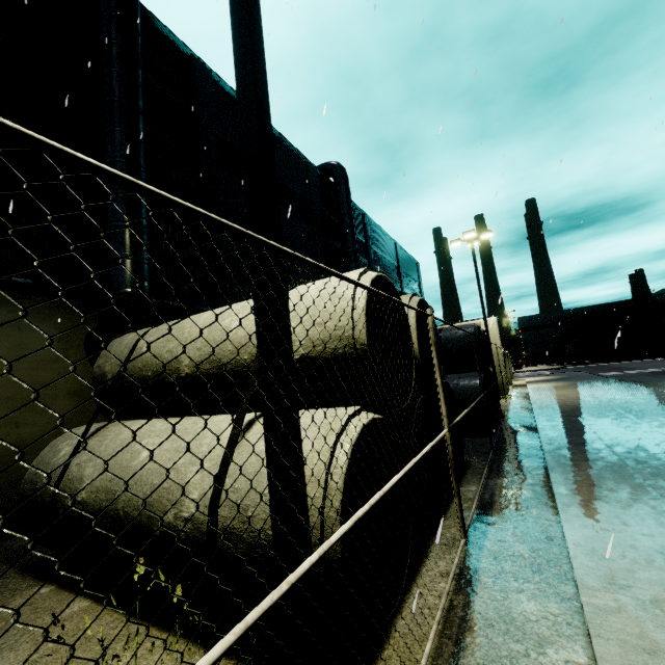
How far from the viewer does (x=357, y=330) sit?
12.1 ft

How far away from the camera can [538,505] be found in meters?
5.22

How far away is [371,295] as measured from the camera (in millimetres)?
5090

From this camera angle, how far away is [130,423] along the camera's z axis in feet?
17.3

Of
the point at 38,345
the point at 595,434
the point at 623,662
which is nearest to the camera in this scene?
the point at 623,662

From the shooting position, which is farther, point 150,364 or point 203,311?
point 203,311

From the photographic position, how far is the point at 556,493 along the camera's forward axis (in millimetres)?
5207

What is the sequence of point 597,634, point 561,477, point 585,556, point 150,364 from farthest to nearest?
1. point 561,477
2. point 150,364
3. point 585,556
4. point 597,634

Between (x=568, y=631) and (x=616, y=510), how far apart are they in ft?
7.84

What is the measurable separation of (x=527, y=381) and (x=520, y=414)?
16735 millimetres

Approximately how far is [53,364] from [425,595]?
337 inches

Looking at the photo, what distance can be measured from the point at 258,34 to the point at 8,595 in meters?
6.96

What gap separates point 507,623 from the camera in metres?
2.96

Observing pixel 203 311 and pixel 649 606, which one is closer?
pixel 649 606

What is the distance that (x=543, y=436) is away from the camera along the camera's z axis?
8820 mm

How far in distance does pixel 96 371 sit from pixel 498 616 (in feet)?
22.9

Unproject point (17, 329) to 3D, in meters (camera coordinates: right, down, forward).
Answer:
(-6.68, -0.06, 7.04)

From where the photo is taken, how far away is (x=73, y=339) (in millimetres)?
7910

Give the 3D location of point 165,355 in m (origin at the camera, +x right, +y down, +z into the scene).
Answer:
(-2.63, 0.37, 5.23)

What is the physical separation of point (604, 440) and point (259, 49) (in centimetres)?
998

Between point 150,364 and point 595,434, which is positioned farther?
point 595,434

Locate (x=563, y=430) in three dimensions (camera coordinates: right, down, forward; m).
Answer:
(6.44, 2.74, 9.27)

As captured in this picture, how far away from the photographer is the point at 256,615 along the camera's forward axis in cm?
126
